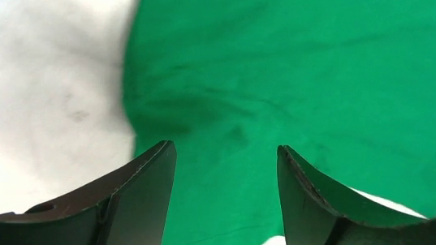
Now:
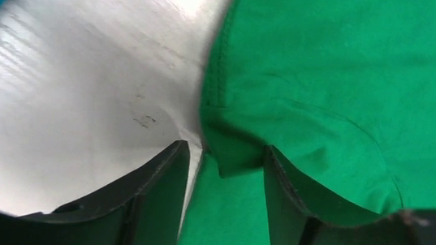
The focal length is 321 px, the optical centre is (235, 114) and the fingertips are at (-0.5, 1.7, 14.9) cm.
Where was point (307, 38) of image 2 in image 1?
[206, 35]
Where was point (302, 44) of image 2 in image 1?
[202, 40]
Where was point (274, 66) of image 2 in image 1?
[180, 61]
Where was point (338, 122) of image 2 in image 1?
[253, 103]
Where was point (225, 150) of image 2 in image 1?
[150, 134]
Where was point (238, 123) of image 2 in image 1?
[155, 110]
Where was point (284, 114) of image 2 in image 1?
[198, 100]
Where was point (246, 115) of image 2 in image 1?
[161, 103]
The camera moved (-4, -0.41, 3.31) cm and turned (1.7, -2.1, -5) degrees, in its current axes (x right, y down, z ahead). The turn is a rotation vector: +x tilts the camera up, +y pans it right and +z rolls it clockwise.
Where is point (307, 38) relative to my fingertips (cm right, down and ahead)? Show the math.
Match in image 1: (206, 35)
Lens distortion: small
Without the rotation = (206, 35) rotated by (-1.7, 2.1, 5) degrees = (224, 43)
Disparity in x = 224 - 307 = -83 px
Pixels from centre = 224 - 235 = -11 px
Depth = (focal length * move right - pixels from centre * move ahead) / disparity = (321 * (-4) - (-11) * 3.31) / (-83) = (-1284 - (-36.41)) / (-83) = -1247.59 / (-83) = 15.0 cm
Right of the camera = (x - centre x) * depth / focal length = (307 - 235) * 15.0 / 321 = 3.4 cm
Down from the camera = (y - centre y) * depth / focal length = (38 - 114) * 15.0 / 321 = -3.6 cm
From the fingertips = (right, down, depth) - fingertips = (3.4, -3.6, 15.0) - (-0.5, 1.7, 14.9) = (3.9, -5.3, 0.1) cm
If I closed now, would that point be between the fingertips? no
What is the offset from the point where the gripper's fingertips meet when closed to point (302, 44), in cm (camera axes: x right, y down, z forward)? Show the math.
Match in image 1: (202, 40)
Lens distortion: small
Without the rotation = (202, 40) rotated by (-1.7, 2.1, 5) degrees = (220, 48)
Disparity in x = 220 - 302 = -82 px
Pixels from centre = 220 - 235 = -15 px
Depth = (focal length * move right - pixels from centre * move ahead) / disparity = (321 * (-4) - (-15) * 3.31) / (-82) = (-1284 - (-49.65)) / (-82) = -1234.35 / (-82) = 15.1 cm
Right of the camera = (x - centre x) * depth / focal length = (302 - 235) * 15.1 / 321 = 3.2 cm
Down from the camera = (y - centre y) * depth / focal length = (44 - 114) * 15.1 / 321 = -3.3 cm
From the fingertips = (right, down, depth) - fingertips = (3.2, -3.3, 15.1) - (-0.5, 1.7, 14.9) = (3.7, -5.0, 0.2) cm
If I closed now, would that point be between the fingertips? no
